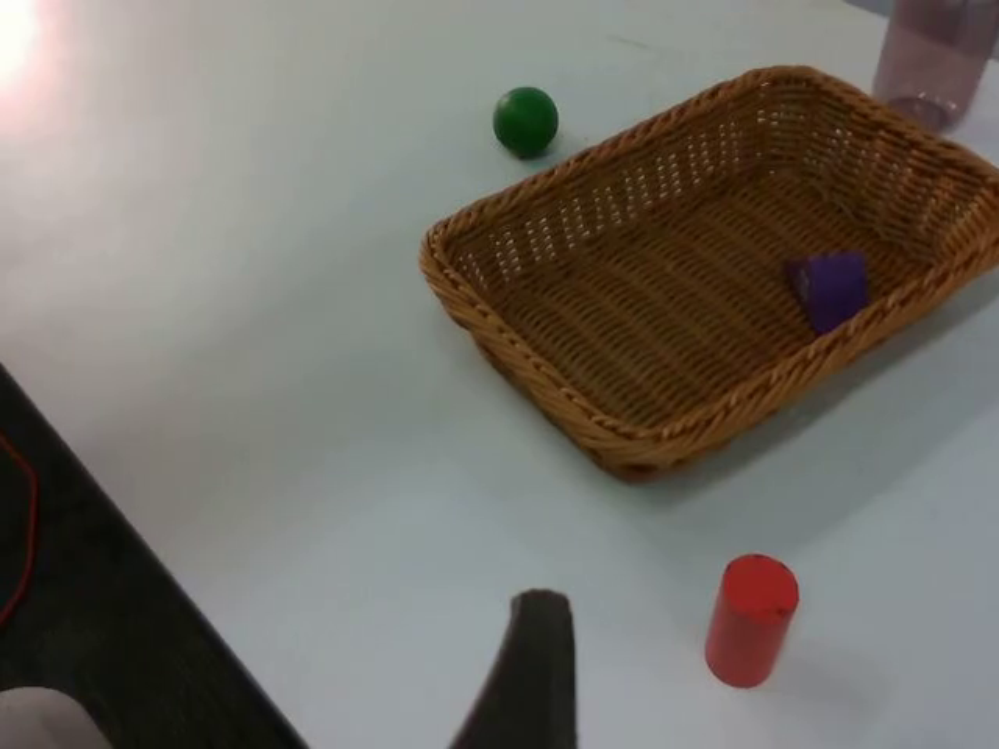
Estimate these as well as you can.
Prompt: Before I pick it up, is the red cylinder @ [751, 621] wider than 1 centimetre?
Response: yes

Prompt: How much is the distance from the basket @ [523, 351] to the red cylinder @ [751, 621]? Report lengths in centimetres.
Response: about 16.1 centimetres

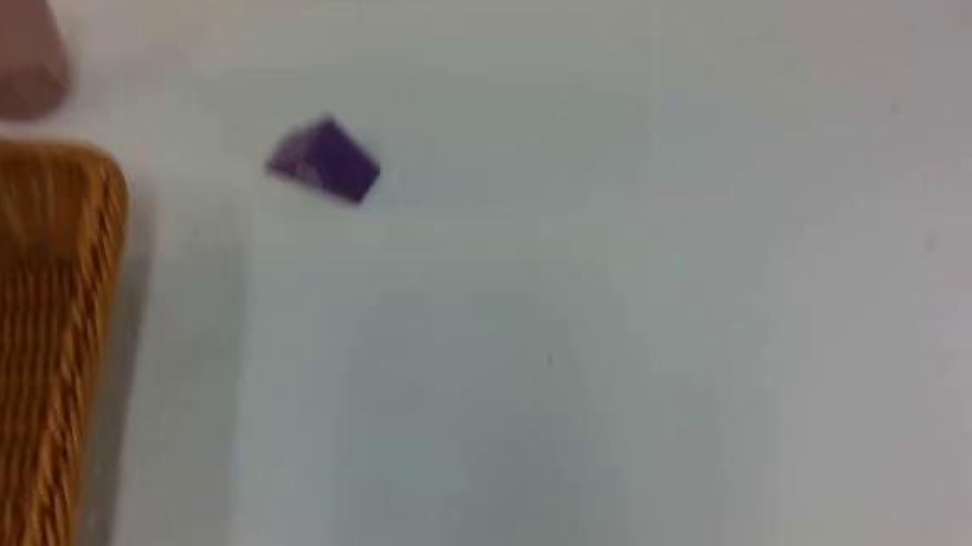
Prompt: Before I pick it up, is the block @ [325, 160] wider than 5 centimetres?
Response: no

